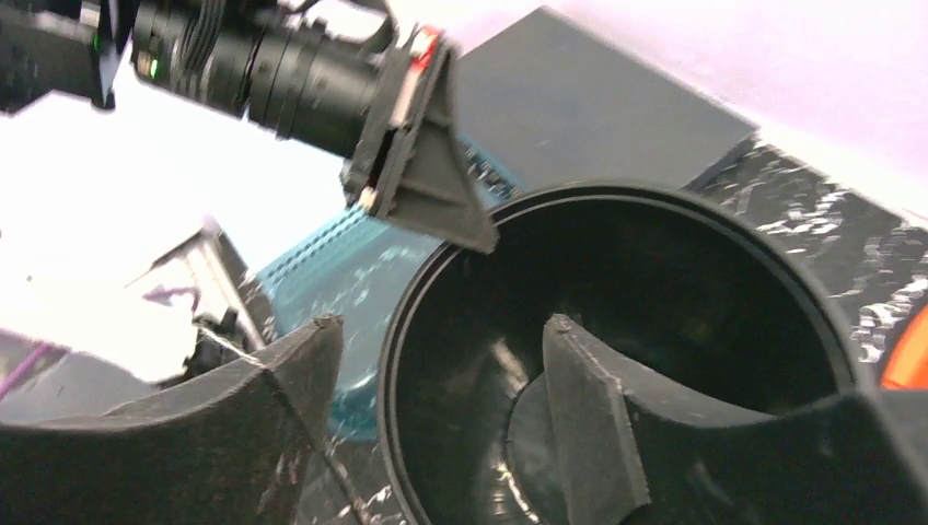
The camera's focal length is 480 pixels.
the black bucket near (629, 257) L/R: Right.
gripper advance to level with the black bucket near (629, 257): 0.12 m.
